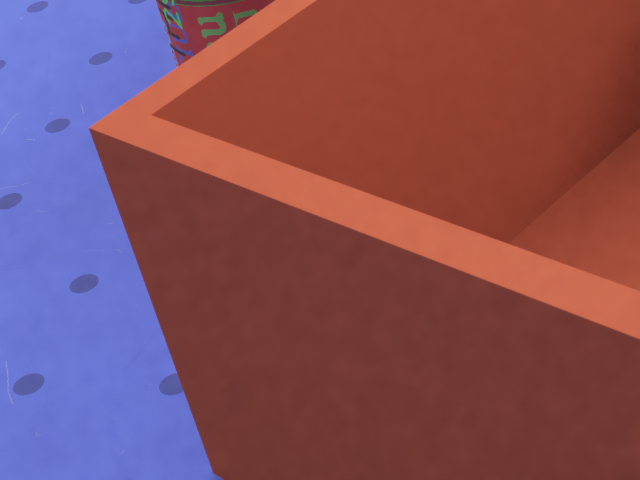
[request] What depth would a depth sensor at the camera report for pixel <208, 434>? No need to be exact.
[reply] 0.46m
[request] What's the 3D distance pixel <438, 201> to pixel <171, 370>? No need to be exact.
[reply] 0.10m
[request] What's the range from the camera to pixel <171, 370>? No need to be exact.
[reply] 0.52m
